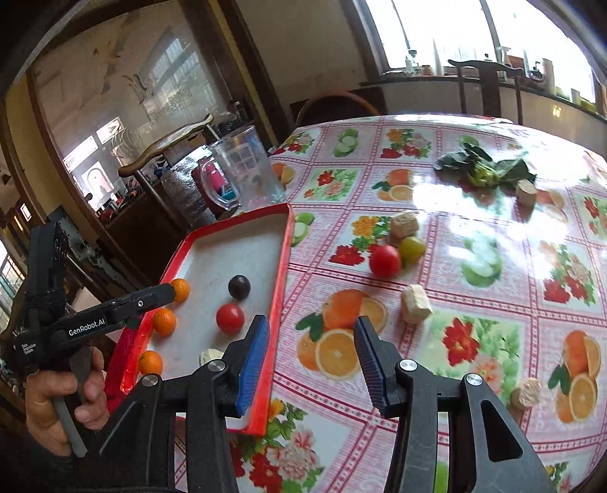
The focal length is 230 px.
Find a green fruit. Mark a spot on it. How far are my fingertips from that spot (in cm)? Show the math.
Where the fingertips would meet: at (310, 325), depth: about 12.9 cm
Green fruit: at (412, 247), depth: about 21.7 cm
Forward = object depth - fingertip depth = 21.7 - 12.9 = 8.8 cm
Right of the fingertips: about 10.2 cm
Down from the fingertips: about -5.1 cm
Total distance = sqrt(forward^2 + right^2 + down^2) = sqrt(8.8^2 + 10.2^2 + (-5.1)^2) = 14.4 cm
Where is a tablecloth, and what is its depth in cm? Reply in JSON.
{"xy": [493, 212], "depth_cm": 22.9}
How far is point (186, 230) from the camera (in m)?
0.72
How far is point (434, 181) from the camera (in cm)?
30.6
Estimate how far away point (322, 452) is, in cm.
13.0
